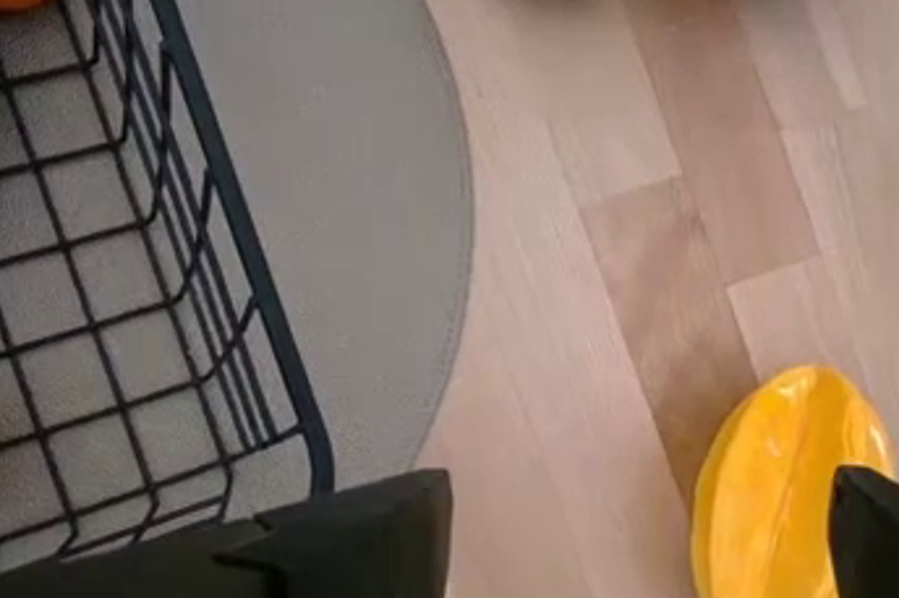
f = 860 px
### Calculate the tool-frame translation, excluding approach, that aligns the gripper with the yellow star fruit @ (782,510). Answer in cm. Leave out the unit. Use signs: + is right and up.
7.0, -8.1

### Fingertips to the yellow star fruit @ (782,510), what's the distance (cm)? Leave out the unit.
18.8

